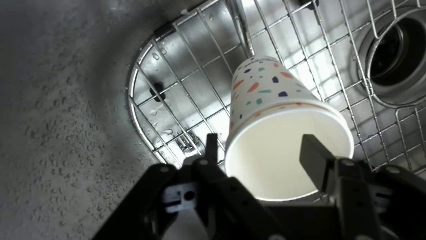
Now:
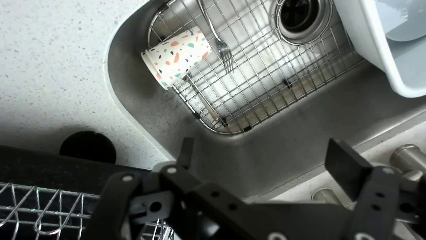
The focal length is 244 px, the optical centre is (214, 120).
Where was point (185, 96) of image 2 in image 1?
hidden
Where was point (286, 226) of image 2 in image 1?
on the gripper
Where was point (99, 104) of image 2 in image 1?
out of view
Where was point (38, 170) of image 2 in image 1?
out of view
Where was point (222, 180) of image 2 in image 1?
out of view
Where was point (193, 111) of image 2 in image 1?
hidden
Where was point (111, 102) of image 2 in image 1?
out of view
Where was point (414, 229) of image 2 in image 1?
on the gripper
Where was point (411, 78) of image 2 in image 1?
out of view
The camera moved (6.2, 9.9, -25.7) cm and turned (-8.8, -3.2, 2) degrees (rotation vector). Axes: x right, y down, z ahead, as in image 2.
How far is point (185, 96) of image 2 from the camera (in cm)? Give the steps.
In image 1: hidden, so can't triangulate
Estimated depth: about 59.2 cm
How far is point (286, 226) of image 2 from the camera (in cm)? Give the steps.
In image 1: it moves with the camera, so can't triangulate
Estimated depth: about 8.0 cm
